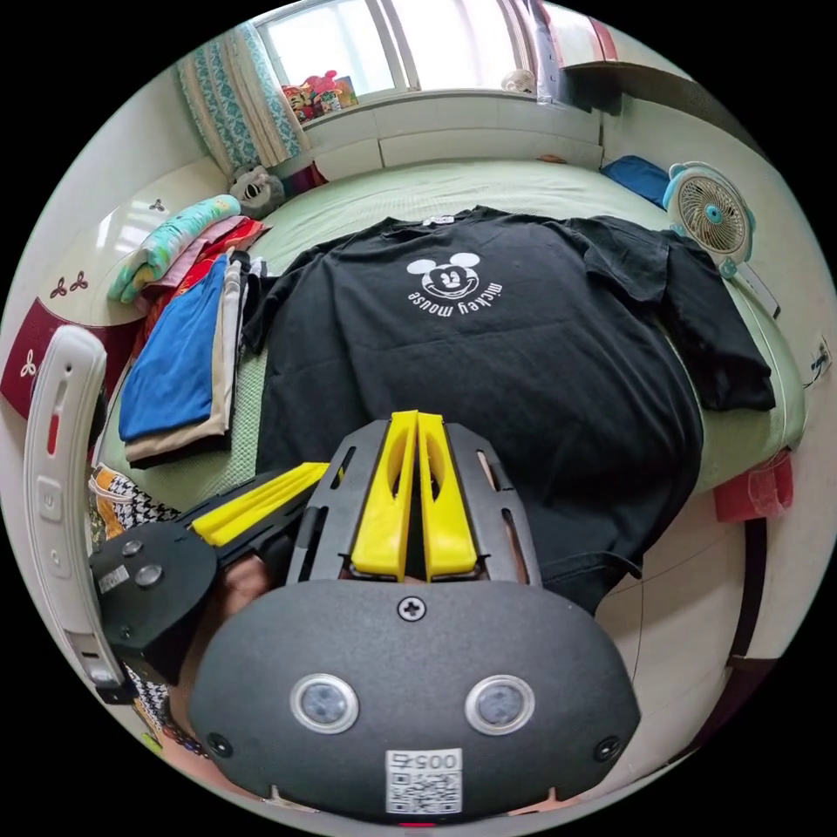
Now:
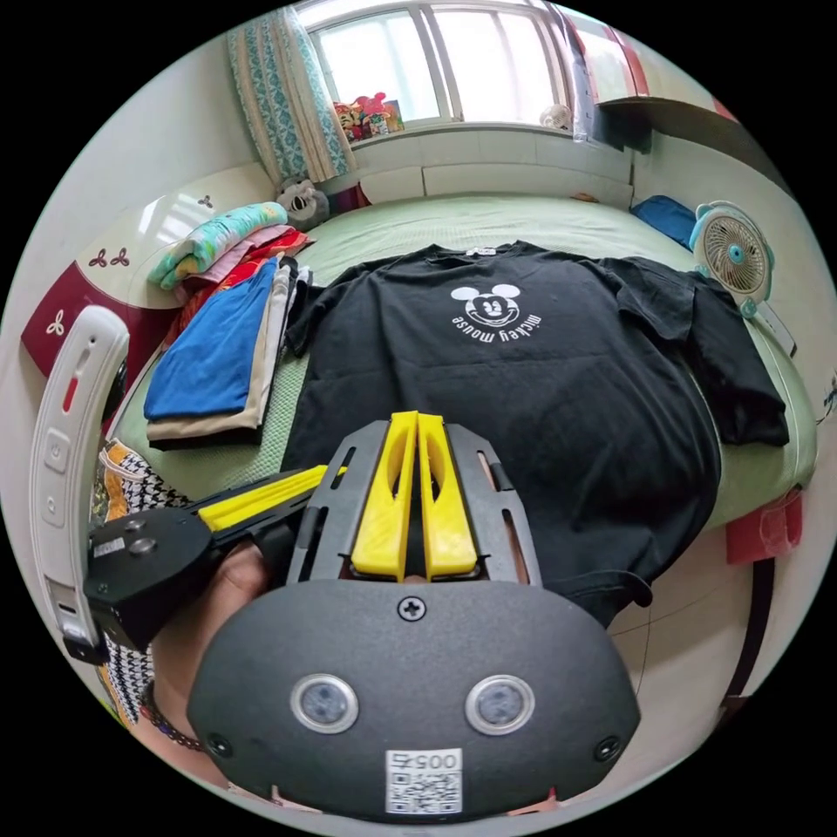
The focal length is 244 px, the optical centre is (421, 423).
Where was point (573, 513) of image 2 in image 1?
[544, 491]
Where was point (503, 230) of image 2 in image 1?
[463, 196]
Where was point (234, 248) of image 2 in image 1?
[188, 249]
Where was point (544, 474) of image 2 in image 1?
[510, 453]
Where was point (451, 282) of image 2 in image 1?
[407, 256]
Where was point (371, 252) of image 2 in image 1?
[326, 232]
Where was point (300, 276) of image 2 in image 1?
[252, 269]
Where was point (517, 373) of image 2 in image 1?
[478, 347]
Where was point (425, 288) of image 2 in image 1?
[380, 264]
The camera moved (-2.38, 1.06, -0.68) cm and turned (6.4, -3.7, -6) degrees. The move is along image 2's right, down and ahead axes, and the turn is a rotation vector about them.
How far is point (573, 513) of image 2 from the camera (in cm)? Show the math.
Same point in image 1: (544, 491)
Lens distortion: too large to triangulate
Estimated depth ≈ 18.4 cm
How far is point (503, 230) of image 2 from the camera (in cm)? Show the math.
Same point in image 1: (463, 196)
Lens distortion: too large to triangulate
Estimated depth ≈ 51.1 cm
